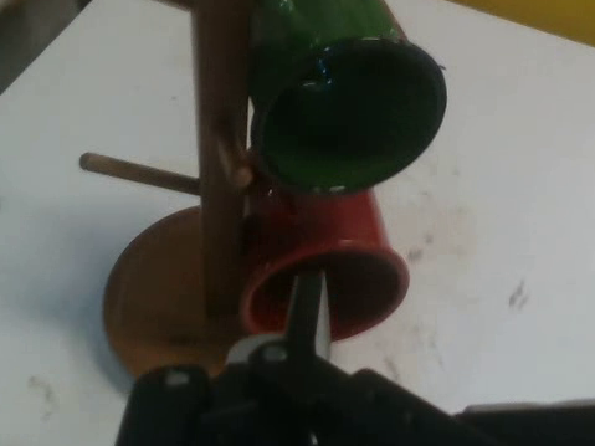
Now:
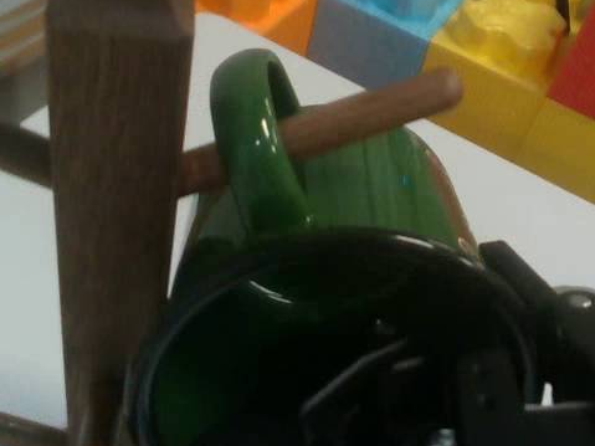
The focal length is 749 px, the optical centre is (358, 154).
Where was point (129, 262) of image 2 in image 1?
[233, 52]
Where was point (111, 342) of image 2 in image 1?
[226, 102]
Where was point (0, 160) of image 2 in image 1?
[169, 5]
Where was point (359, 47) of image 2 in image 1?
out of view
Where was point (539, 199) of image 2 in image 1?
[477, 28]
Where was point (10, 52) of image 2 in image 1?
out of view
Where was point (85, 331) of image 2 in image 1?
[213, 97]
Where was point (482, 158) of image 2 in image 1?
[429, 4]
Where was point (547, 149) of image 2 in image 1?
out of view
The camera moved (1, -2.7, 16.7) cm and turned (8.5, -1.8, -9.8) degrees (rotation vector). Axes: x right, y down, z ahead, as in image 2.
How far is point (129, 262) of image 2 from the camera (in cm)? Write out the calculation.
In image 1: (233, 52)
Lens distortion: small
Corrected for the turn = (233, 52) rotated by (-8.5, 1.8, 9.8) degrees = (268, 146)
Shift in x = 268 − 129 = 139 px
Pixels from centre = 268 − 358 = -90 px
Depth = (focal length × move right − pixels from centre × move ahead) ÷ shift = (749 × 1 − (-90) × 16.7) ÷ 139 = (749 − (-1503)) ÷ 139 = 2252 ÷ 139 = 16.2 cm
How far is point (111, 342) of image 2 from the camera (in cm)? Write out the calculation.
In image 1: (226, 102)
Lens distortion: small
Corrected for the turn = (226, 102) rotated by (-8.5, 1.8, 9.8) degrees = (251, 193)
Shift in y = 193 − 342 = -149 px
Pixels from centre = 193 − 154 = 39 px
Depth = (focal length × move down − pixels from centre × move ahead) ÷ shift = (749 × (-2.7) − 39 × 16.7) ÷ (-149) = (-2022.3 − 651.3) ÷ (-149) = -2673.6 ÷ (-149) = 17.9 cm
